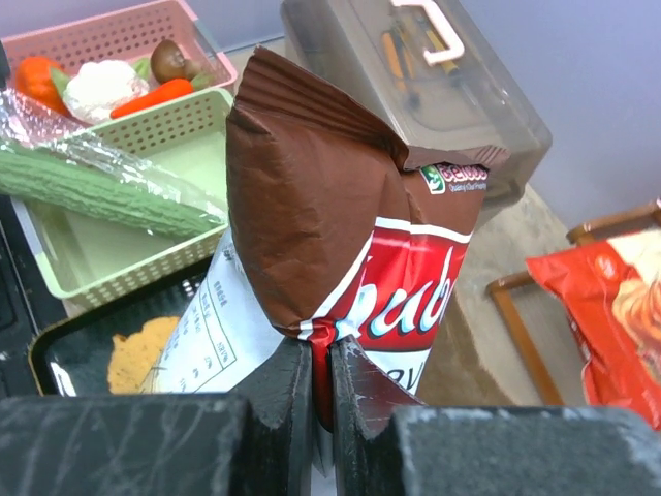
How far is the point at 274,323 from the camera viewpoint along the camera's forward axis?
4.58 inches

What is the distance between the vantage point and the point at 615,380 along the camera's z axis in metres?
0.395

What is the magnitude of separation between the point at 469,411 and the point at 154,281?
22.13 inches

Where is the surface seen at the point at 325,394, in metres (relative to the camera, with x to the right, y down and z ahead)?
(-0.001, 0.028, 0.084)

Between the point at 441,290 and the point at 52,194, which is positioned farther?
the point at 52,194

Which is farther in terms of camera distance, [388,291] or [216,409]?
[388,291]

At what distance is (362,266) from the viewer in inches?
4.67

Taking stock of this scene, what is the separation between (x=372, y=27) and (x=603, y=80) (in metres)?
0.304

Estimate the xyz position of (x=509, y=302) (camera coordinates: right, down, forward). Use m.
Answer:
(0.246, 0.075, 0.613)

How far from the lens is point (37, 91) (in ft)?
1.977

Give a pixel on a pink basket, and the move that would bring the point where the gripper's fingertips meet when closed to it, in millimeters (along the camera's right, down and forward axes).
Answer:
(116,30), offset (-329, -364, 543)

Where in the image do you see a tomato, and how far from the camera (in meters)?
(38, 78), 0.605 meters

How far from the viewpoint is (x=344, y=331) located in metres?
0.121

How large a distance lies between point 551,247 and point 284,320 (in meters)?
0.677

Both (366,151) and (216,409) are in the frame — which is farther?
(366,151)

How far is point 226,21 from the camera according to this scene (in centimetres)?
79.7

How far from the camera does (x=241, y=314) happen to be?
168 mm

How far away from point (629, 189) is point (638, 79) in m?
0.140

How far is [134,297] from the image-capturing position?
542 mm
